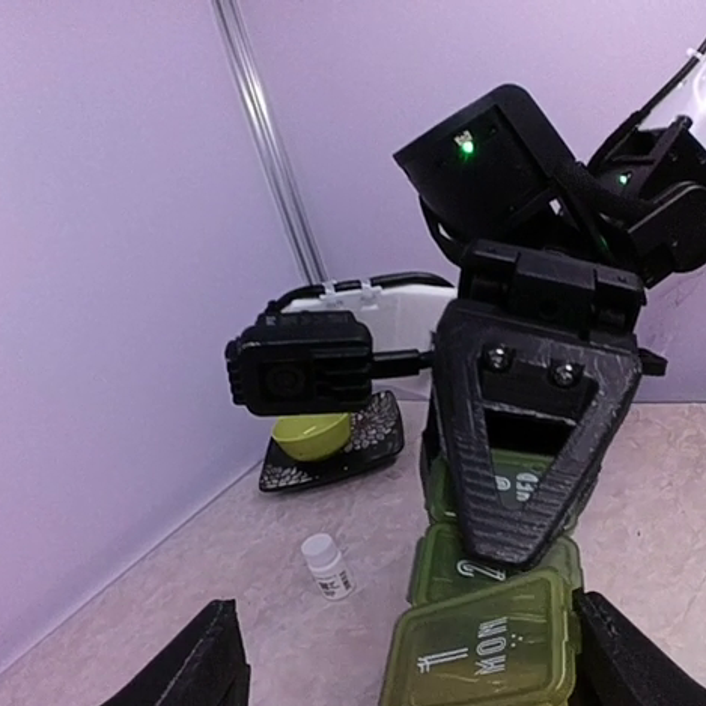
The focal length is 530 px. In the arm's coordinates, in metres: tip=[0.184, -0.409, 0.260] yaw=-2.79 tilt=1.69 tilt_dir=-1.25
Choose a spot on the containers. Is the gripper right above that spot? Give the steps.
Containers: pixel (483, 651)
Going straight down, the gripper lands at: (421, 662)
Offset right in the picture ~ 0.013 m
Offset up in the picture ~ -0.003 m
Picture right, in the arm's axes = (cos(yaw), sin(yaw)) = (cos(-2.79), sin(-2.79)) = (-0.939, -0.344)
Picture up, in the arm's axes = (-sin(yaw), cos(yaw)) = (0.344, -0.939)
Move = offset right * picture right + offset up * picture up = 0.013 * (-0.939, -0.344) + (-0.003) * (0.344, -0.939) = (-0.013, -0.002) m
Target = tip + move = (0.184, -0.409) + (-0.013, -0.002) = (0.171, -0.411) m
Distance to move = sqrt((-0.013)**2 + (-0.002)**2) = 0.013 m
Lined up (within 0.02 m)? 0.013 < 0.02, so yes
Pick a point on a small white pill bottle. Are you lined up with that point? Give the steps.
Small white pill bottle: pixel (325, 566)
Going straight down, the gripper lands at: (421, 662)
Offset right in the picture ~ -0.125 m
Offset up in the picture ~ 0.286 m
Picture right, in the arm's axes = (cos(yaw), sin(yaw)) = (cos(-2.79), sin(-2.79)) = (-0.939, -0.344)
Picture up, in the arm's axes = (-sin(yaw), cos(yaw)) = (0.344, -0.939)
Move = offset right * picture right + offset up * picture up = -0.125 * (-0.939, -0.344) + 0.286 * (0.344, -0.939) = (0.216, -0.226) m
Target = tip + move = (0.184, -0.409) + (0.216, -0.226) = (0.400, -0.635) m
Distance to move = sqrt(0.216**2 + (-0.226)**2) = 0.313 m
Lined up (within 0.02 m)? 0.313 >= 0.02, so no
